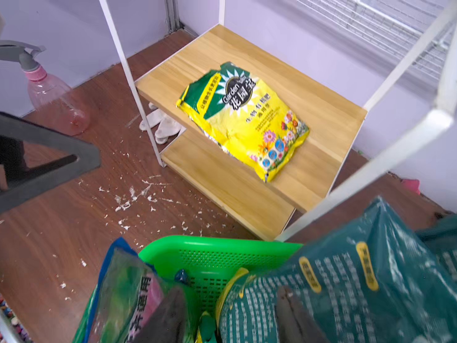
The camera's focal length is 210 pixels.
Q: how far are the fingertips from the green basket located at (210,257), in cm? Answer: 25 cm
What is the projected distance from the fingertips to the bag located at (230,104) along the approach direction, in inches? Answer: 8 in
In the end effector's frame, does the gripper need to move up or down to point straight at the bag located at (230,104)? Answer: up
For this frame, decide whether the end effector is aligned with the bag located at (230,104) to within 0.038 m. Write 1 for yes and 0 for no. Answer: 0
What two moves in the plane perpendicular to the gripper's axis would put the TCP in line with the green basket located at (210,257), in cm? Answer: left: 3 cm and down: 17 cm
